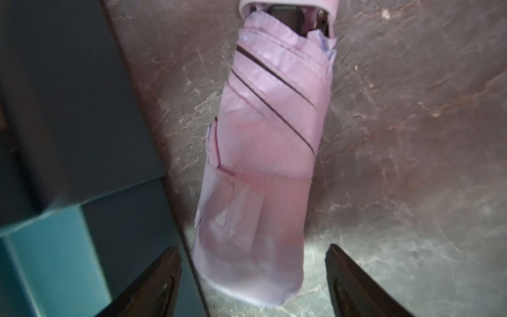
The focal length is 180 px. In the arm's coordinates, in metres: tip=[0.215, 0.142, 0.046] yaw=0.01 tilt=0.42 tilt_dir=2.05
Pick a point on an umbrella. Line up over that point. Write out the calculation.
Umbrella: at (263, 153)
Going straight down, the gripper lands at: (251, 256)
Offset right in the image ≈ 0.006 m
Offset up in the image ≈ 0.052 m
Image right, in the arm's axes = (cos(yaw), sin(yaw)) = (cos(0.01), sin(0.01)) = (1.000, 0.010)
Image up, in the arm's axes = (-sin(yaw), cos(yaw)) = (-0.010, 1.000)
Move = offset right * image right + offset up * image up = 0.006 * (1.000, 0.010) + 0.052 * (-0.010, 1.000) = (0.005, 0.052) m
Goal = tip + move = (0.215, 0.142) + (0.005, 0.052) = (0.220, 0.194) m
Distance to move = sqrt(0.005^2 + 0.052^2) = 0.052 m
Lined up to begin with (within 0.02 m)? 0.052 >= 0.02, so no
